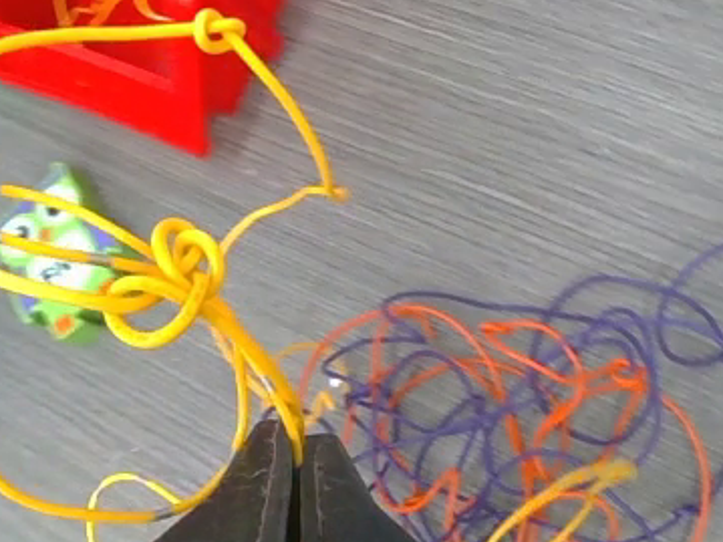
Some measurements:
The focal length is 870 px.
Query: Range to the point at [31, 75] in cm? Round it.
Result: 37
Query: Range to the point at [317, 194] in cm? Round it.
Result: 36
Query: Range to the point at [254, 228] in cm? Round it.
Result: 36
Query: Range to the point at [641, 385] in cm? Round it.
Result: 31
